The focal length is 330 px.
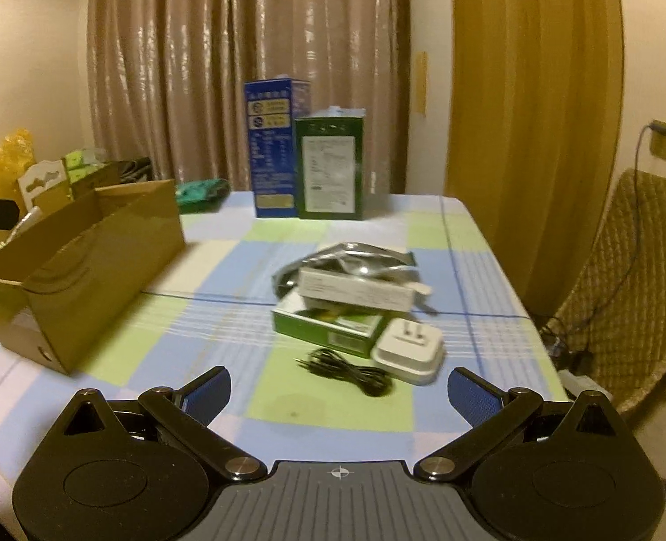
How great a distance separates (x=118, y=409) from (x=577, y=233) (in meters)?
1.030

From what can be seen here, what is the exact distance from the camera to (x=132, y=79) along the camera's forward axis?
138.5 centimetres

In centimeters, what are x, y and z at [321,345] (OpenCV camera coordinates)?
(-1.2, 7.9, 34.7)

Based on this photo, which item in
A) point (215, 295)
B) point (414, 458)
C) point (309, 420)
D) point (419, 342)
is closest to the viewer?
point (414, 458)

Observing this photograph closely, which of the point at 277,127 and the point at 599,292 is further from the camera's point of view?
the point at 599,292

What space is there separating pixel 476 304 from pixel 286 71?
4.744ft

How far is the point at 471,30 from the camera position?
552 millimetres

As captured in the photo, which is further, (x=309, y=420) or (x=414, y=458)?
(x=309, y=420)

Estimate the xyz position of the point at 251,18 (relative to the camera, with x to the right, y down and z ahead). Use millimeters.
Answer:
(-392, -1204, 1212)

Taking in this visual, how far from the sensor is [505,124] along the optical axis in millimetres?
650

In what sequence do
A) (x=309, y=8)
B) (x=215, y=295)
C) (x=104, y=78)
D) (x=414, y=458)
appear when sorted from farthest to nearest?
1. (x=104, y=78)
2. (x=309, y=8)
3. (x=215, y=295)
4. (x=414, y=458)

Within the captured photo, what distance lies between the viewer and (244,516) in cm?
4.1

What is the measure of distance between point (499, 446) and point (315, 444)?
21.6 cm

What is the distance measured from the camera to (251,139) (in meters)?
0.584

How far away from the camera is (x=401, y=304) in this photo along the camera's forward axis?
1.121 feet

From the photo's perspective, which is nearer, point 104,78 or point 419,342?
point 419,342

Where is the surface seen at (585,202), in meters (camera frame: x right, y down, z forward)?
(0.692, -0.199, 0.709)

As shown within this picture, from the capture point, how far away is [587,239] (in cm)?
75.6

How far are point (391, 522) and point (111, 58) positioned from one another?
2.235 meters

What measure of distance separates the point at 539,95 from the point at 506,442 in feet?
2.746

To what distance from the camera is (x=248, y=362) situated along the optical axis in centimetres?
32.7

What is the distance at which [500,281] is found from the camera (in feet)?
1.458

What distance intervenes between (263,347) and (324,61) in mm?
1411
